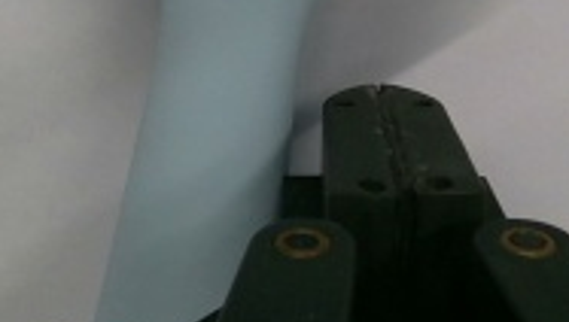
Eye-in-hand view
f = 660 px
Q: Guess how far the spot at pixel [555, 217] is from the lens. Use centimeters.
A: Close to 12 centimeters.
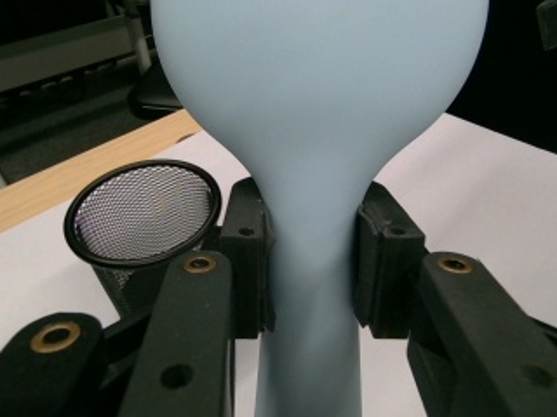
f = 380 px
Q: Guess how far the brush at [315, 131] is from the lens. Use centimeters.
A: Close to 8 centimeters.
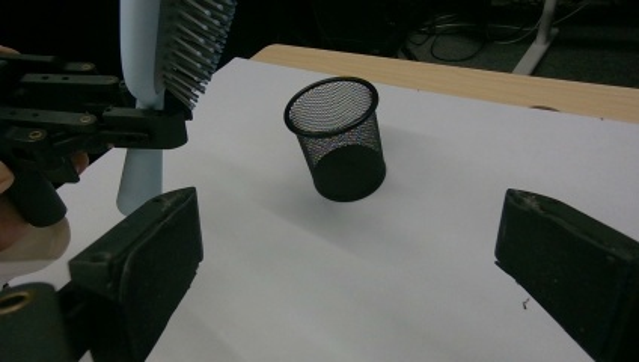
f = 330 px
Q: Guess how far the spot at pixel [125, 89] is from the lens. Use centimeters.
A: Close to 20 centimeters.
